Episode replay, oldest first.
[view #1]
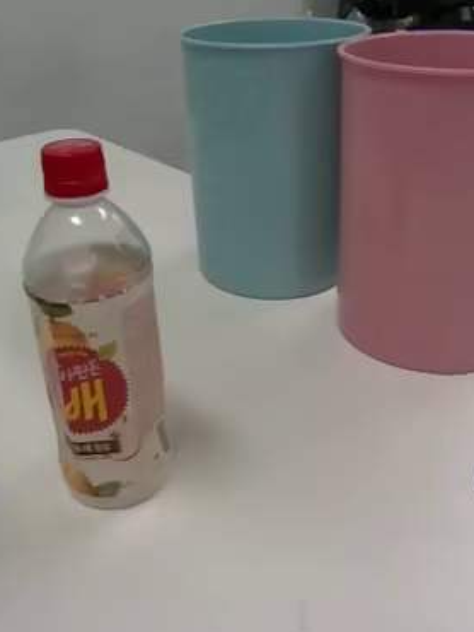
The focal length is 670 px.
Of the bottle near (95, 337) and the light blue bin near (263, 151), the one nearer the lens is the bottle.
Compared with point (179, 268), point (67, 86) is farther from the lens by ninety-eight centimetres.
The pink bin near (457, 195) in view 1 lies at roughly forty-three centimetres from the camera.
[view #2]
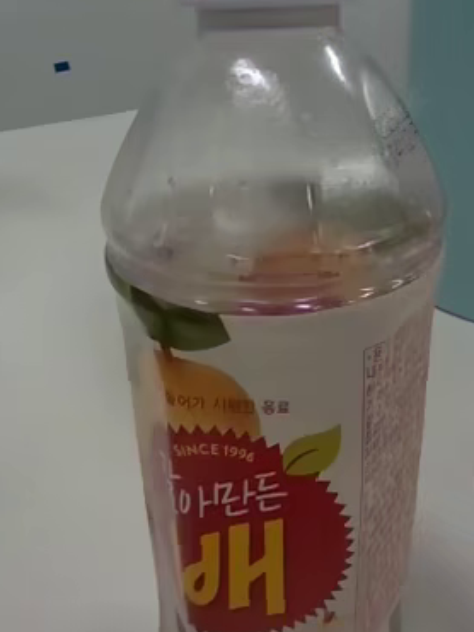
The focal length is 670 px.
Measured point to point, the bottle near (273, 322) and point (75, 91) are one hundred thirty-seven centimetres apart.
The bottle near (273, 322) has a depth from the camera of eleven centimetres.
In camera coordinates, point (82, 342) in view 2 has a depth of thirty-eight centimetres.
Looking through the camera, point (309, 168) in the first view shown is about fifty-four centimetres away.
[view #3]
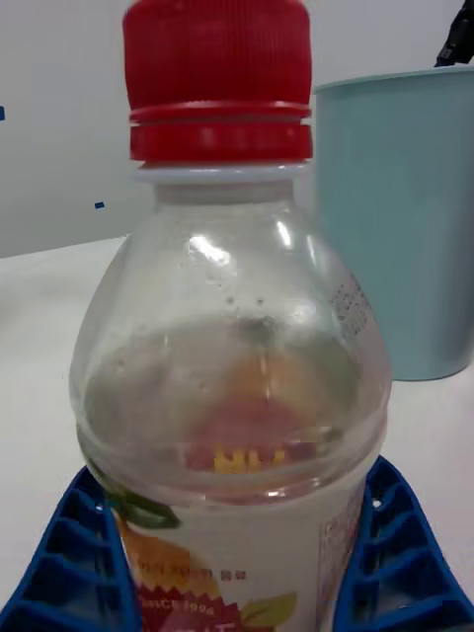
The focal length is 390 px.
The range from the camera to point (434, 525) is twenty centimetres.
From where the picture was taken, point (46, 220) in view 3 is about one hundred twenty-one centimetres away.
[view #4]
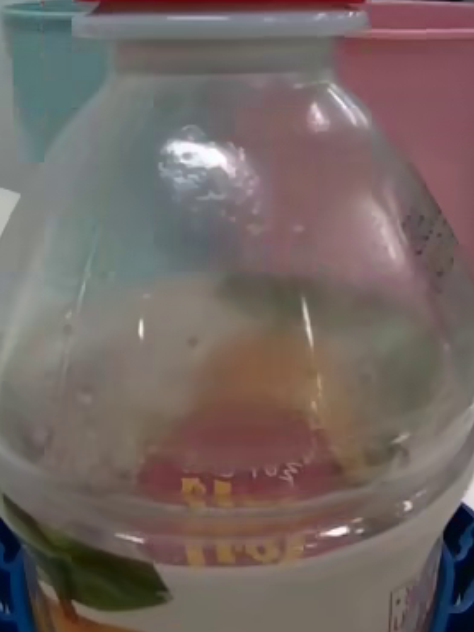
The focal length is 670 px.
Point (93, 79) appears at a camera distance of thirty-seven centimetres.
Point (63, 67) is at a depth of thirty-seven centimetres.
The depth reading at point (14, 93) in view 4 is forty-one centimetres.
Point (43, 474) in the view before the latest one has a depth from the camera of twenty-five centimetres.
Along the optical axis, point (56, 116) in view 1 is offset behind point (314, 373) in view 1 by one hundred fifteen centimetres.
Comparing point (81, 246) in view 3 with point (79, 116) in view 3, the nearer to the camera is point (81, 246) in view 3.
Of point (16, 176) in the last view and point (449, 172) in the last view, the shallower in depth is point (449, 172) in the last view.
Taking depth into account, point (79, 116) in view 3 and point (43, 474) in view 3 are one hundred twenty-one centimetres apart.
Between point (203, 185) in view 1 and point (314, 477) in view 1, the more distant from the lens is point (203, 185) in view 1.
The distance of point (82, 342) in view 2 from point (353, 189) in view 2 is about twenty-nine centimetres.
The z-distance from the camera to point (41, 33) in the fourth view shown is thirty-six centimetres.
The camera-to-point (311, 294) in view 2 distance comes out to eleven centimetres.
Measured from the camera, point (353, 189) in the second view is eleven centimetres away.
